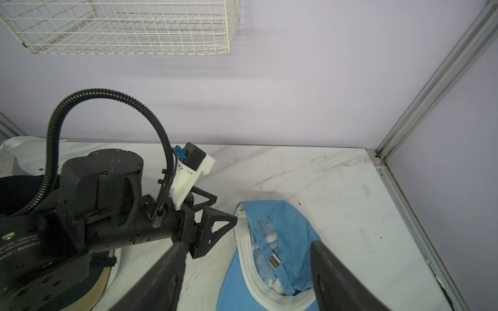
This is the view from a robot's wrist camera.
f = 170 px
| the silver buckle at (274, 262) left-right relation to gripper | right |
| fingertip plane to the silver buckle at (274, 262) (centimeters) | 15.3 |
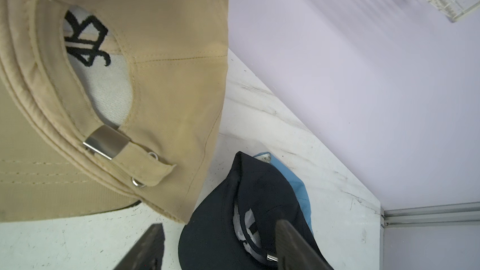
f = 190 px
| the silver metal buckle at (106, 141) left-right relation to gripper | left |
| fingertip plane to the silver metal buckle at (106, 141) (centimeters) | 4.0 |
